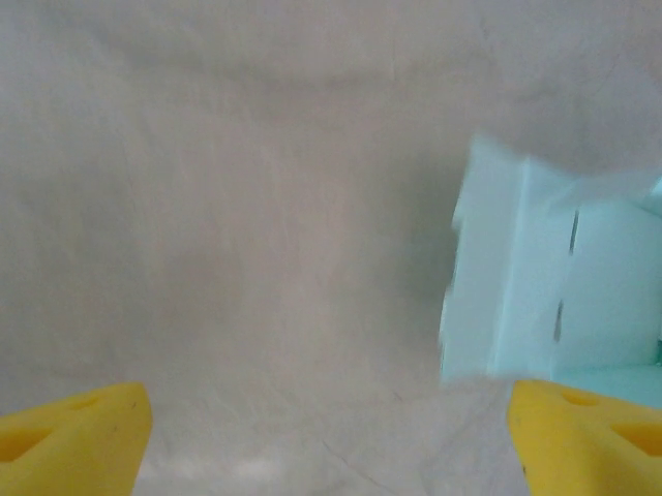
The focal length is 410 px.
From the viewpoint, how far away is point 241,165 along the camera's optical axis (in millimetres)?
151

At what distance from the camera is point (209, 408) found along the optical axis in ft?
0.51

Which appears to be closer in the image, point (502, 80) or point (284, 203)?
point (284, 203)

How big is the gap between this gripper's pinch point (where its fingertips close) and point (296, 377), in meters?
0.08

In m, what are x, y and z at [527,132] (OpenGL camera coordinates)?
(0.117, 0.067, -0.233)

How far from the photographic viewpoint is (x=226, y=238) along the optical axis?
0.15 meters

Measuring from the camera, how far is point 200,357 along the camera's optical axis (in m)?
0.15

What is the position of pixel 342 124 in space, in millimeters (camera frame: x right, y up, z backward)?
(7, 53, -171)

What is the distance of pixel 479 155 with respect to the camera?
0.541 feet

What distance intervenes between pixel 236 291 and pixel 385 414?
3.99 inches

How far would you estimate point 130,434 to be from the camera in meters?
0.09

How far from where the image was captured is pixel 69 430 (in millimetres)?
68

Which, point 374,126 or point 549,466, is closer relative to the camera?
point 549,466

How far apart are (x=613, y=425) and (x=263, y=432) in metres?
0.13

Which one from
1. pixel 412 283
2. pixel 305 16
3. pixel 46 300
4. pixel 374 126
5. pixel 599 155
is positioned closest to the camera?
pixel 46 300

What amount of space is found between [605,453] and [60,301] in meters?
0.14

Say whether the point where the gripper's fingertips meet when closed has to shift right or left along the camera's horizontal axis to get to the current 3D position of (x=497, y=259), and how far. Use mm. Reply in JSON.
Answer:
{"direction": "right", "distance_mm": 73}

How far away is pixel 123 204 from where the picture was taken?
0.13 metres

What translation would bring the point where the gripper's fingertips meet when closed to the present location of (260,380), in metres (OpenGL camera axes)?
(-0.027, -0.018, -0.071)

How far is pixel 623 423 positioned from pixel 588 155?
0.25 m

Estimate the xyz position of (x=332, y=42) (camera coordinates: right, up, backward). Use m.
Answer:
(0.003, 0.084, -0.165)

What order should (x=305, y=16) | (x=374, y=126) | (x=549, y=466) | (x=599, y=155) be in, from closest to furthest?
(x=549, y=466) < (x=305, y=16) < (x=374, y=126) < (x=599, y=155)

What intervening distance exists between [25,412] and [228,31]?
130mm

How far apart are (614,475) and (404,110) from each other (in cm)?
16.0

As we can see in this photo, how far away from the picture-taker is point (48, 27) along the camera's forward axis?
11.8 centimetres

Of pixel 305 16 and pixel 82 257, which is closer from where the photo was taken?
pixel 82 257

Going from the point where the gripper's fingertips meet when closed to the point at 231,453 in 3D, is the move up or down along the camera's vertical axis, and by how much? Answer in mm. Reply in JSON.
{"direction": "down", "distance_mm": 46}
